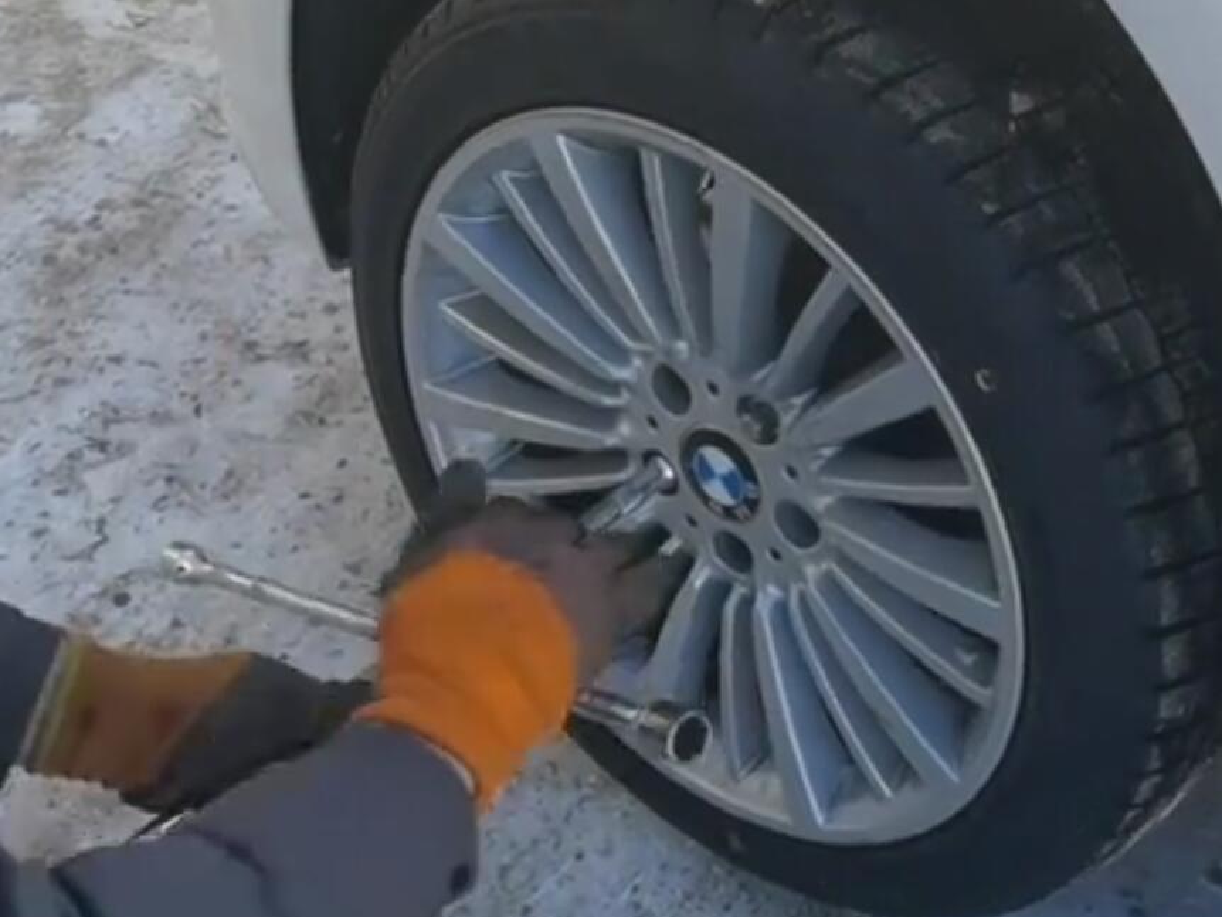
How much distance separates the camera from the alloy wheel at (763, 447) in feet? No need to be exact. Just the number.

7

